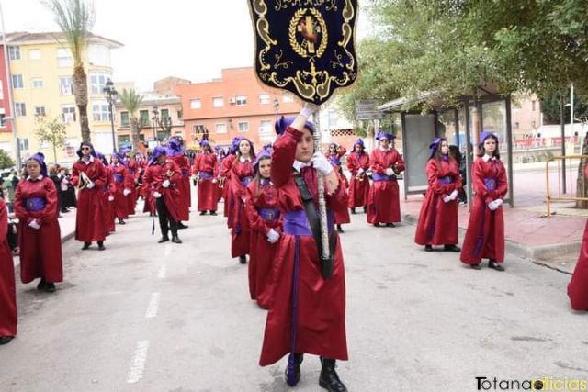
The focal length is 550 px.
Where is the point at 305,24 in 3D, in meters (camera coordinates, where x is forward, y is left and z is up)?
(3.96, -0.08, 1.24)

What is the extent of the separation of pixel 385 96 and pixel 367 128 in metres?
12.3

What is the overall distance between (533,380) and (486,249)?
3.83 m

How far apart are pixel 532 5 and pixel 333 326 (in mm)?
5669

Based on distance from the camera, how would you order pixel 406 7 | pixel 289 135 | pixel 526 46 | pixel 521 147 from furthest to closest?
1. pixel 521 147
2. pixel 406 7
3. pixel 526 46
4. pixel 289 135

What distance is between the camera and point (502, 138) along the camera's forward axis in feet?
43.0

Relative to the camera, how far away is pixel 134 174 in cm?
1798

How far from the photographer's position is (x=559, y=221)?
1038 centimetres

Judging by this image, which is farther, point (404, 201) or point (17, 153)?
point (17, 153)

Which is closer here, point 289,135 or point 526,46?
point 289,135

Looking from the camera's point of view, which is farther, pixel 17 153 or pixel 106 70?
pixel 106 70

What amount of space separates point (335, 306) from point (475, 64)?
27.4ft

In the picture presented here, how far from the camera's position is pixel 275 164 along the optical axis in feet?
11.9

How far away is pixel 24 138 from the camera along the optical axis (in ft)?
177

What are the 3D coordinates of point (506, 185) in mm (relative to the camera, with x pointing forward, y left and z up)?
(7621, -2965, 141)

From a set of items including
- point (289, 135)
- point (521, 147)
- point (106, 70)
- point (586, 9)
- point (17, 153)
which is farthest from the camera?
point (106, 70)

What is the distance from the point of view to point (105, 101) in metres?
56.3

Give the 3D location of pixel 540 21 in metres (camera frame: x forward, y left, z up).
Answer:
(6.91, -3.12, 2.21)

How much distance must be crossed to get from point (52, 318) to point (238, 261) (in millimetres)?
3202

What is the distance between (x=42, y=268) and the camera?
298 inches

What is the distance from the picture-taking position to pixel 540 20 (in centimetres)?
689

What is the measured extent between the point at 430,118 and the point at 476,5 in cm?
833

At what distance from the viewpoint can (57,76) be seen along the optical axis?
53562 millimetres
